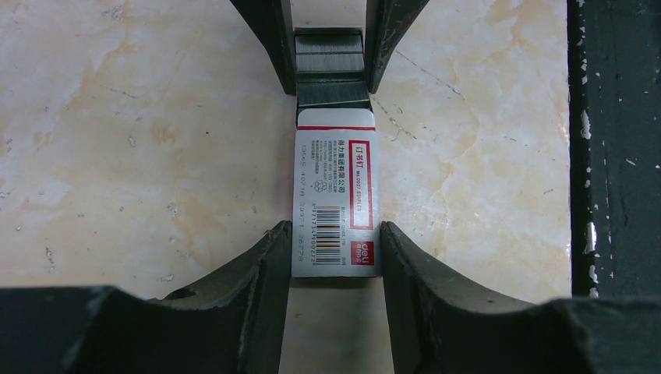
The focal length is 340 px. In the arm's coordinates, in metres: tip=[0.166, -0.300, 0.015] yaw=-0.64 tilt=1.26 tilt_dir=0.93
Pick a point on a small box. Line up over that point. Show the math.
Small box: pixel (336, 251)
Where the gripper would land: (336, 230)
Gap right in the image ≈ 0.001 m
Gap up in the image ≈ -0.011 m
Image right, in the arm's axes = (cos(yaw), sin(yaw)) = (cos(-0.64), sin(-0.64)) = (0.802, -0.597)
Image up, in the arm's axes = (-sin(yaw), cos(yaw)) = (0.597, 0.802)
Move = gap right × image right + gap up × image up = 0.001 × (0.802, -0.597) + (-0.011) × (0.597, 0.802) = (-0.006, -0.009) m
New position = tip + move = (0.166, -0.300) + (-0.006, -0.009) = (0.160, -0.309) m
Length of the move = √((-0.006)² + (-0.009)²) = 0.011 m
Lined up to begin with (within 0.02 m)? 0.011 < 0.02, so yes
